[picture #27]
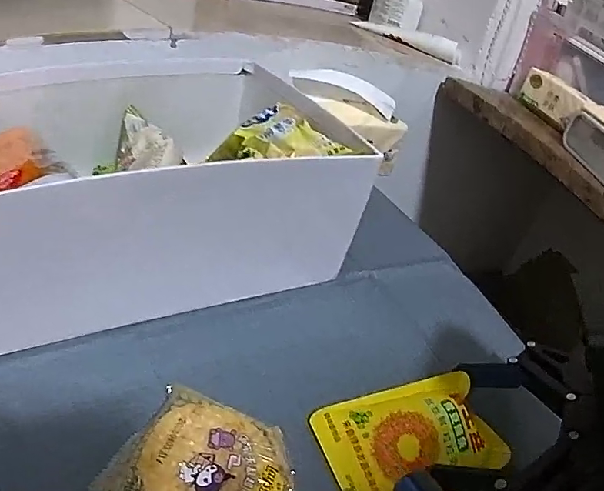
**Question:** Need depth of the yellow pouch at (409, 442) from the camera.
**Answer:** About 27.0 centimetres

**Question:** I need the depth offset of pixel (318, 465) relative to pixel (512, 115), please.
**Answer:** About -41.9 centimetres

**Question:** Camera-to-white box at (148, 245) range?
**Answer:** About 26.2 centimetres

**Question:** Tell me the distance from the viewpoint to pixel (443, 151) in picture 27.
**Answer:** About 86.6 centimetres

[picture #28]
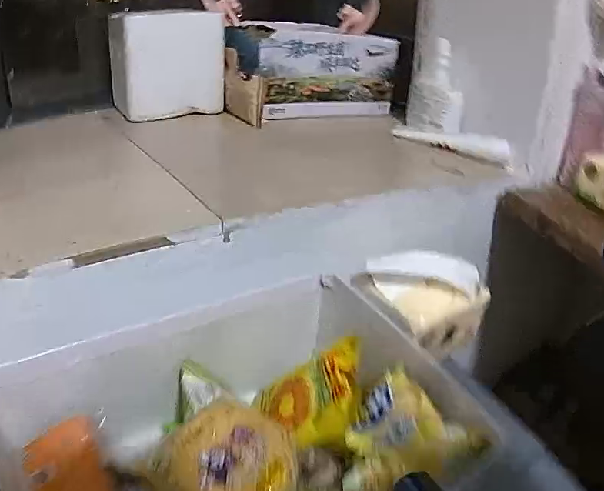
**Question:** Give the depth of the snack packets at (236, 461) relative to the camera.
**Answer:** About 25.4 centimetres

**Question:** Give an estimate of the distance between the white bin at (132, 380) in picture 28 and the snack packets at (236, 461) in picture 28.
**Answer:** About 11.0 centimetres

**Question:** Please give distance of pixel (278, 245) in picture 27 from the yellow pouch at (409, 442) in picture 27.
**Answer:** About 15.6 centimetres

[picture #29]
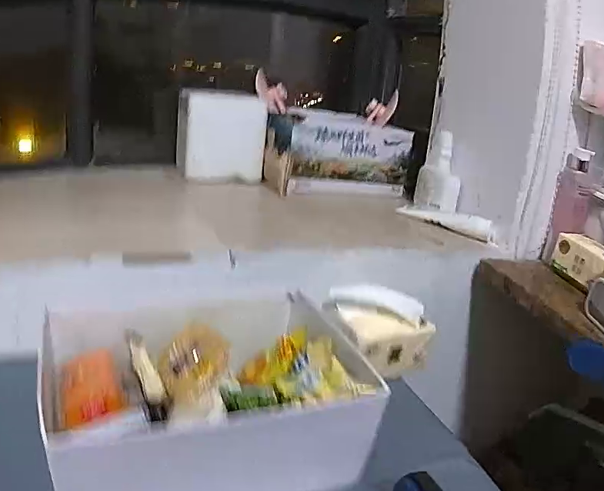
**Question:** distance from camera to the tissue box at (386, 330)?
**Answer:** About 57.9 centimetres

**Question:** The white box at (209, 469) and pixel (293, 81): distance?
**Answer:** About 101.1 centimetres

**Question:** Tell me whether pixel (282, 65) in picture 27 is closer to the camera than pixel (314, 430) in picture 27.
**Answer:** No

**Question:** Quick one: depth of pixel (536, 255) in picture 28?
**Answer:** About 87.5 centimetres

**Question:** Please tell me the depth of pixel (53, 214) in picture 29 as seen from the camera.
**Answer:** About 66.9 centimetres

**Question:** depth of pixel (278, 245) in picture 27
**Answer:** About 32.6 centimetres

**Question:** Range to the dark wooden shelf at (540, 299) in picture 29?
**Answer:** About 69.3 centimetres

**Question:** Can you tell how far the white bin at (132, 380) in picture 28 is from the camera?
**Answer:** About 31.7 centimetres

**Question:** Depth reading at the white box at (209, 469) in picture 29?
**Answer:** About 32.9 centimetres

